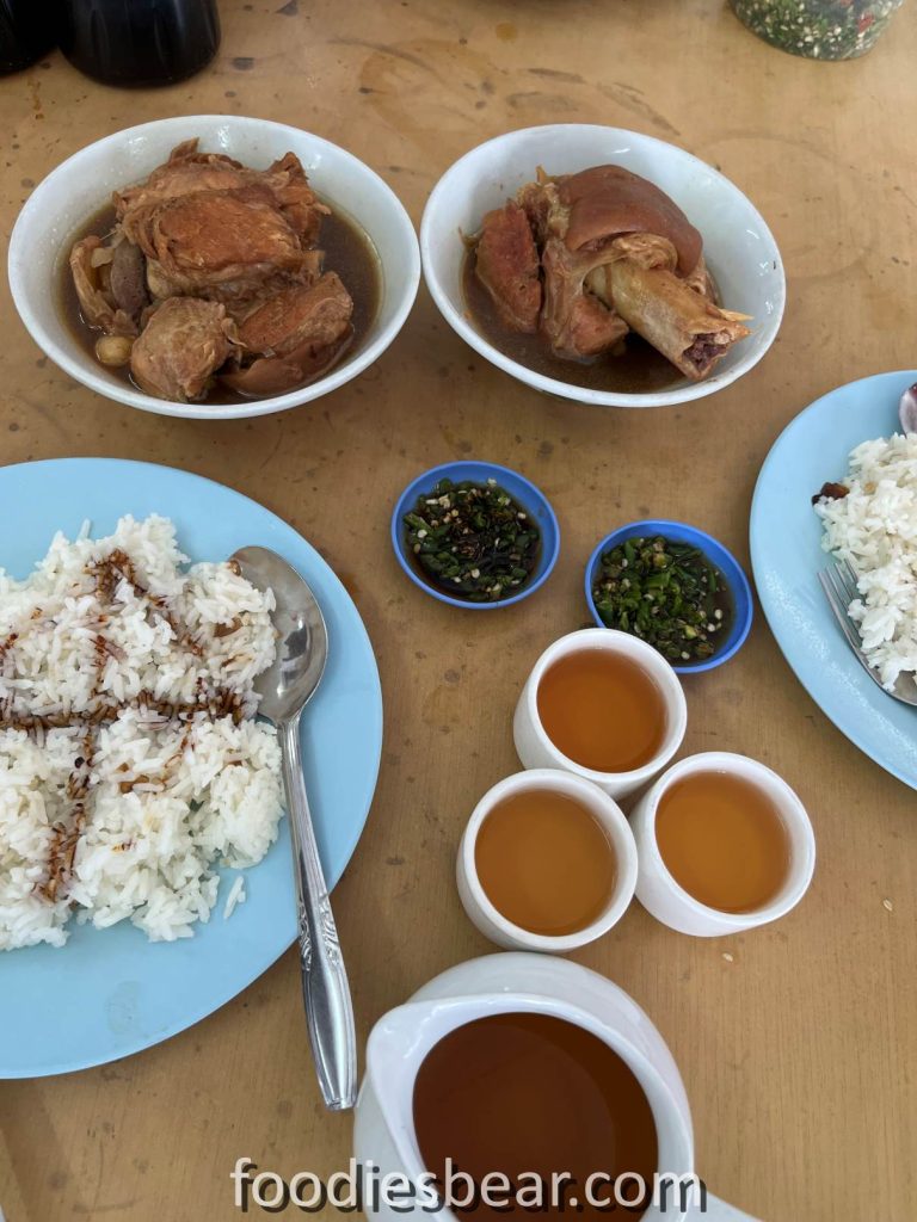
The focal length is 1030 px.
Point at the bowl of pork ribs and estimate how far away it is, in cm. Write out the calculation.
Pixel: (214, 265)
Opposite edges: (8, 265), (419, 265)
Size in pixels = 419 - 8 = 411 px
Real size ~ 15.6 cm
Depth = focal length * real size / size in pixels = 1030 * 15.6 / 411 = 39.1 cm
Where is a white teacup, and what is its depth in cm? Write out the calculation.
Pixel: (675, 894)
Opposite edges: (644, 906), (795, 796)
Size in pixels = sqrt((795 - 644)**2 + (906 - 796)**2) = 187 px
Real size ~ 5.8 cm
Depth = focal length * real size / size in pixels = 1030 * 5.8 / 187 = 31.9 cm
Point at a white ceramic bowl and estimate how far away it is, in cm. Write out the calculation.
Pixel: (137, 162)
Opposite edges: (12, 247), (416, 236)
Size in pixels = sqrt((416 - 12)**2 + (247 - 236)**2) = 404 px
Real size ~ 15.8 cm
Depth = focal length * real size / size in pixels = 1030 * 15.8 / 404 = 40.3 cm
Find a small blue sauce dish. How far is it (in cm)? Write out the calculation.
Pixel: (481, 477)
Opposite edges: (392, 516), (559, 538)
Size in pixels = sqrt((559 - 392)**2 + (538 - 516)**2) = 168 px
Real size ~ 6.4 cm
Depth = focal length * real size / size in pixels = 1030 * 6.4 / 168 = 39.2 cm
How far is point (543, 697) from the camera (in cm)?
34.4
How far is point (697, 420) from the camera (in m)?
0.44
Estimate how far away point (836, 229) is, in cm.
51.4
